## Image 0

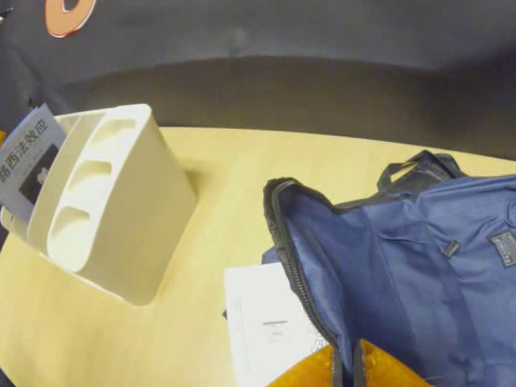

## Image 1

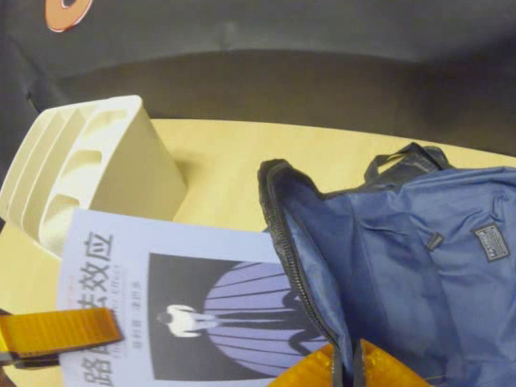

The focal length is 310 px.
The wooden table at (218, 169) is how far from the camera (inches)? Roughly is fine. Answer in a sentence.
It's roughly 22 inches from the lens.
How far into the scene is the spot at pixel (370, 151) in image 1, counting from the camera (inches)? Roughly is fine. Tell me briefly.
20 inches.
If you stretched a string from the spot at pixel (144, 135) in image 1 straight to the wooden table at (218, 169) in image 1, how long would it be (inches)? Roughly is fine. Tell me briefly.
approx 7 inches
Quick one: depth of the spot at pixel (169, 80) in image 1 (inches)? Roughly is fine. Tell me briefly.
24 inches, roughly.
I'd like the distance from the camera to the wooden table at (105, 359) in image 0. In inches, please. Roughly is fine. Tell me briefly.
Estimated at 15 inches.
